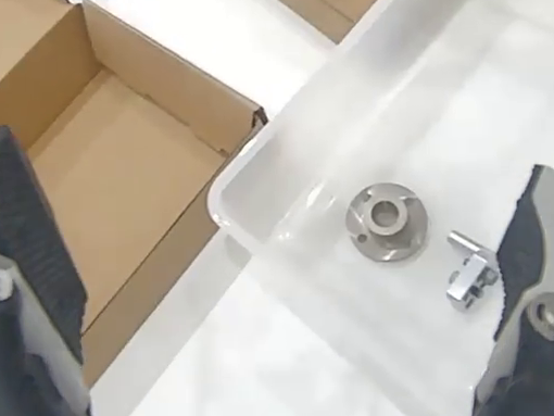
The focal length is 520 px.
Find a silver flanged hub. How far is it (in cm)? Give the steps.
Location: (388, 224)
Opposite edges: (347, 226), (427, 218)
Apparent size = sqrt((427 - 347)**2 + (226 - 218)**2) = 80 px
Actual size ~ 5.5 cm
Depth = focal length * actual size / apparent size = 520 * 5.5 / 80 = 35.8 cm
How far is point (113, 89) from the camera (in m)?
0.478
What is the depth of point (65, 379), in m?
0.086
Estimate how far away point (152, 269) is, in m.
0.358
